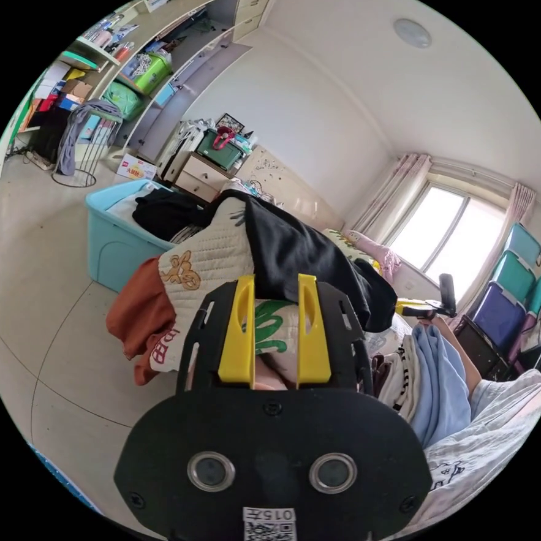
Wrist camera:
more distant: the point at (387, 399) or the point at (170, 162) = the point at (170, 162)
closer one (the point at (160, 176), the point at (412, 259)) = the point at (160, 176)
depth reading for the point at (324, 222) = 3.44 meters
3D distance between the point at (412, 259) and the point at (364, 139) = 2.65 meters
